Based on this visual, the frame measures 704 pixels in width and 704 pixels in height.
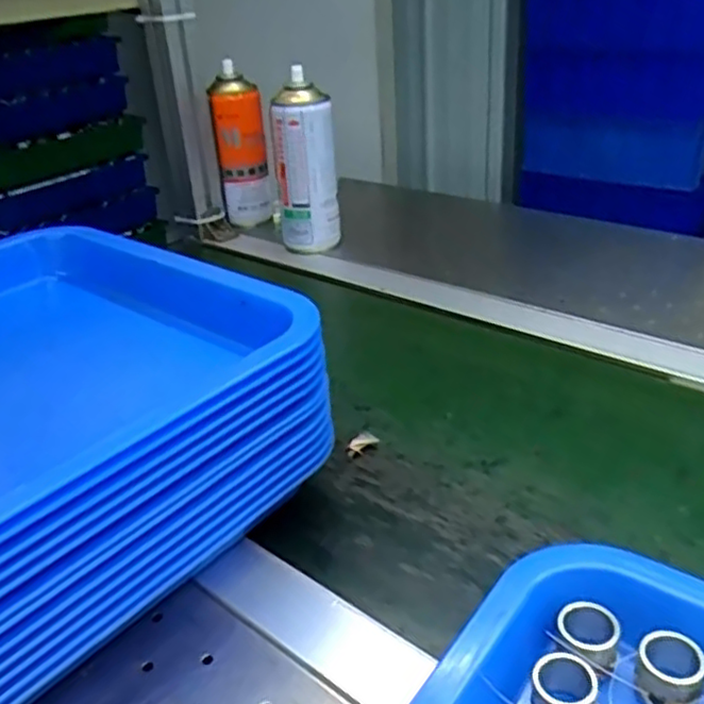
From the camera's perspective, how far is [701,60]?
59.81 inches

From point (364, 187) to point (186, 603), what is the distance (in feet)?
4.91

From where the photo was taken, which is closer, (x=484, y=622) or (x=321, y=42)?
(x=484, y=622)

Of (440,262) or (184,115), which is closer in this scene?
(184,115)

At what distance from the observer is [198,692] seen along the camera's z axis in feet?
1.06

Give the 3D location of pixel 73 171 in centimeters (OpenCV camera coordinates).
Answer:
(-58.3, -37.8, 151.6)

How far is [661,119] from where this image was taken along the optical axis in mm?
1577

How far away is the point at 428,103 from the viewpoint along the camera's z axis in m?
1.98

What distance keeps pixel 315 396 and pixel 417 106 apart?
1765 mm

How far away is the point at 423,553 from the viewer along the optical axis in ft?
1.29

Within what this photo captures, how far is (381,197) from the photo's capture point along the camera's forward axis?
71.38 inches

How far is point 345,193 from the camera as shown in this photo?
1726mm

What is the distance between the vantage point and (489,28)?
1842 millimetres

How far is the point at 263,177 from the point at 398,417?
43.9 centimetres

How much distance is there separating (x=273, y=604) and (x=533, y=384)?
262 millimetres

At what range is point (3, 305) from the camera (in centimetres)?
51.4

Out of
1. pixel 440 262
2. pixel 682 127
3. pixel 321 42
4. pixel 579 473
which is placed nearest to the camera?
pixel 579 473

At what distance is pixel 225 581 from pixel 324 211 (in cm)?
46.0

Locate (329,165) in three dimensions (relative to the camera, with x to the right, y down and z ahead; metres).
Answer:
(-0.023, -0.190, 0.736)

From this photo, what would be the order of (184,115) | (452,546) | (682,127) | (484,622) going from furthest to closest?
(682,127)
(184,115)
(452,546)
(484,622)

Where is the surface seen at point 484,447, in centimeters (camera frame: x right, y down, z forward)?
(8.6, 6.2, 47.0)

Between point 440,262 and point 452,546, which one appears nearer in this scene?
point 452,546

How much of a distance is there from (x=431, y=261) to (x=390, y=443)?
62.11 inches
